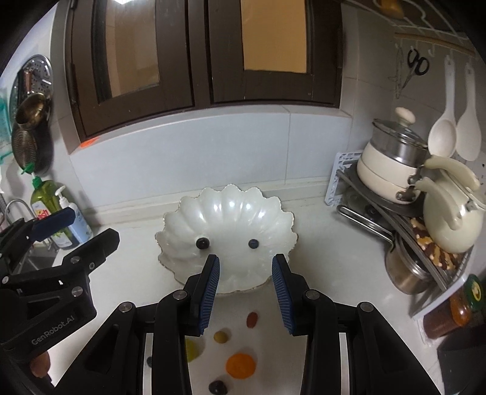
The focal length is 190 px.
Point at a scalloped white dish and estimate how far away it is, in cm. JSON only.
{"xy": [179, 219], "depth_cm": 42.2}
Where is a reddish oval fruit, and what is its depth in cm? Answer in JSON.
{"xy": [252, 320], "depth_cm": 27.9}
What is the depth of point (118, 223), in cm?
48.1
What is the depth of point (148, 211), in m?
0.479
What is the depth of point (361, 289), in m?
0.310
